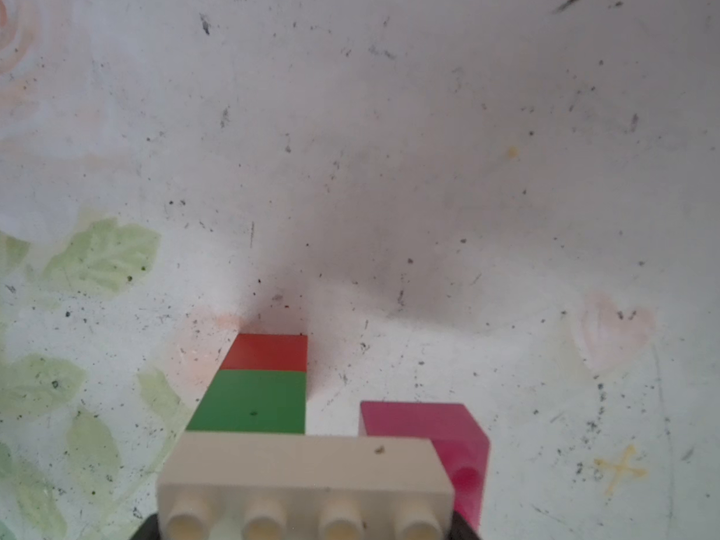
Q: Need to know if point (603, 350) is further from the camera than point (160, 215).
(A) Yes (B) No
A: A
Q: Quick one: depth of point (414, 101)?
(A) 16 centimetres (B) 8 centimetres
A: A
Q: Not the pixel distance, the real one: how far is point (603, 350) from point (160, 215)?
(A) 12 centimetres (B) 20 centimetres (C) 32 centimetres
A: B
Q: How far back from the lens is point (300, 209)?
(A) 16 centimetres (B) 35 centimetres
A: A
